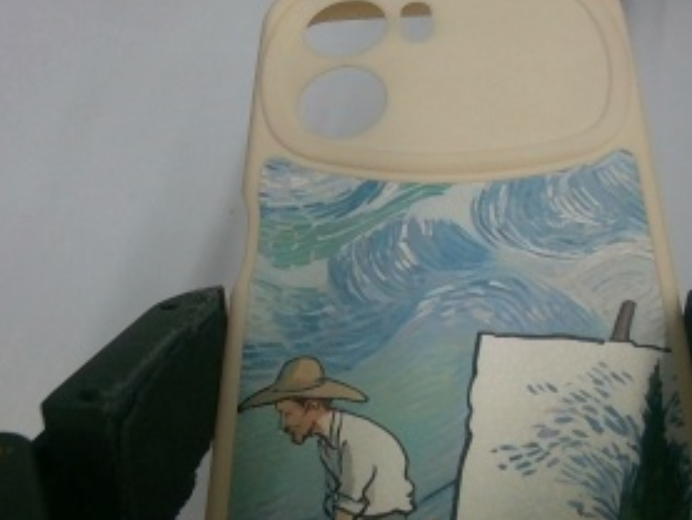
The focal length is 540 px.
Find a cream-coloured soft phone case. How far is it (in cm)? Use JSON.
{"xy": [458, 351], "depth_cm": 8.2}
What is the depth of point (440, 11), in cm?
10.9
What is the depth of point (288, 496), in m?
0.074
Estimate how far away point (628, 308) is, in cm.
8.4
